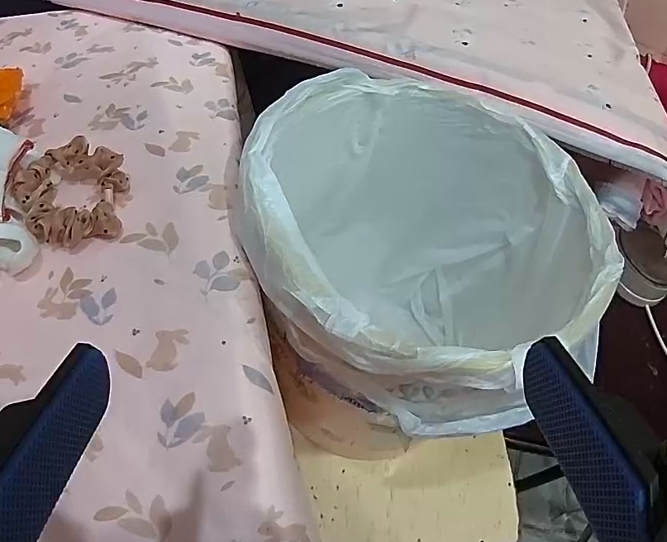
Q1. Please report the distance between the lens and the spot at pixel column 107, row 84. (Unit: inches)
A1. 14.3in

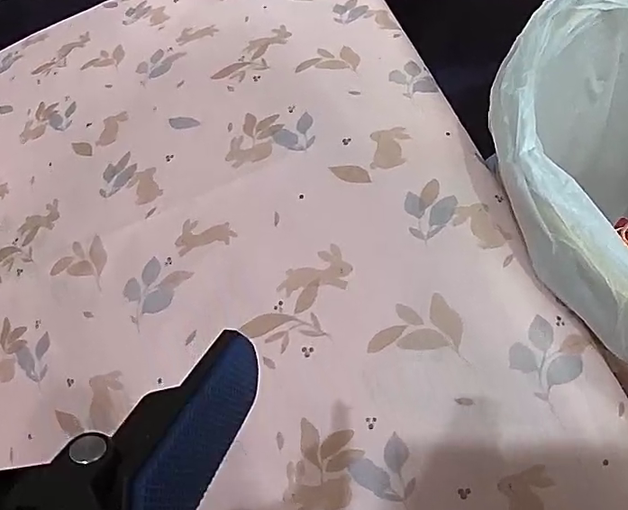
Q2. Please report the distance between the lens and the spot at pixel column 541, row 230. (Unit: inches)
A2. 7.3in

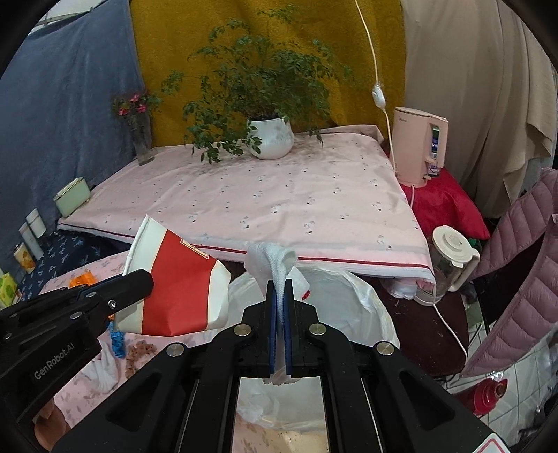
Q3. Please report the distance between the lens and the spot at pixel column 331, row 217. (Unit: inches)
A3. 15.9in

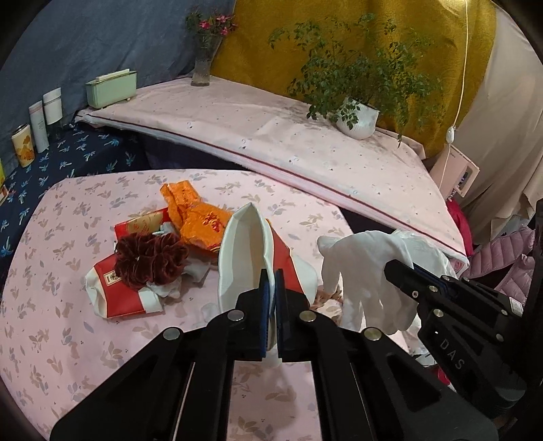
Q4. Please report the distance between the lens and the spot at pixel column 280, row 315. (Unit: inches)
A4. 3.2in

